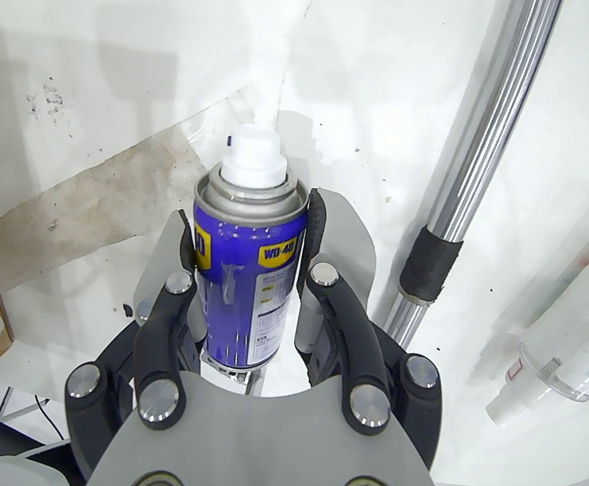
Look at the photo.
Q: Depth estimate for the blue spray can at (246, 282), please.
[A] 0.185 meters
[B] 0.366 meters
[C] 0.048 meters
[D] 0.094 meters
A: D
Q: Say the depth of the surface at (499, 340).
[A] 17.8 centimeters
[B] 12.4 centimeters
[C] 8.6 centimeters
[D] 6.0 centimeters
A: A
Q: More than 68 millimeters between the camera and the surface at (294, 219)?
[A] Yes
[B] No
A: A
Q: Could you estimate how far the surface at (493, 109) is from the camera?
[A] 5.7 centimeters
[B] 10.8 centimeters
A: B
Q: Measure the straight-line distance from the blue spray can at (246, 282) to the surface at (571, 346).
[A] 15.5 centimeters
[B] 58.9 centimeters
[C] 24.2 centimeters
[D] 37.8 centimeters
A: A
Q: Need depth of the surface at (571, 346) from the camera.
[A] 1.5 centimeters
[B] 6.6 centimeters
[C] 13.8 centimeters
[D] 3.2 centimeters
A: C
